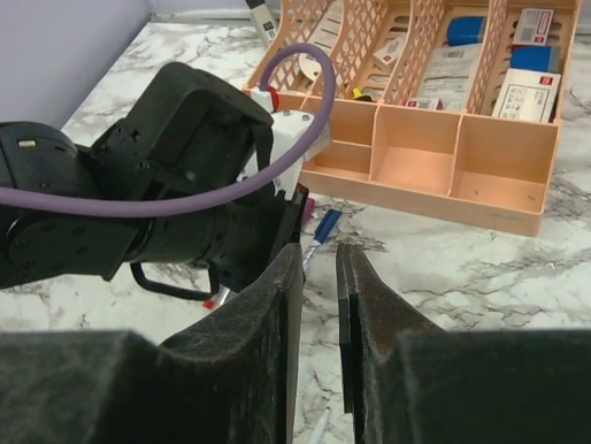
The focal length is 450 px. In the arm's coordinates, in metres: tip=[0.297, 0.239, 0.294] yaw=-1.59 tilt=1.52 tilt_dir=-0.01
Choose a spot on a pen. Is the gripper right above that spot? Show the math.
Pen: pixel (332, 216)
Spot straight below the gripper: (411, 415)
Error right in the picture ≈ -0.060 m
Error up in the picture ≈ 0.192 m
Picture right, in the arm's axes = (cos(yaw), sin(yaw)) = (cos(-1.59), sin(-1.59)) = (-0.019, -1.000)
Picture up, in the arm's axes = (-sin(yaw), cos(yaw)) = (1.000, -0.019)
Move = error right × picture right + error up × picture up = -0.060 × (-0.019, -1.000) + 0.192 × (1.000, -0.019) = (0.193, 0.056) m
Target = tip + move = (0.297, 0.239) + (0.193, 0.056) = (0.490, 0.295) m
Length of the move = √(0.193² + 0.056²) = 0.201 m
Lined up (within 0.02 m)? 0.201 ≥ 0.02, so no
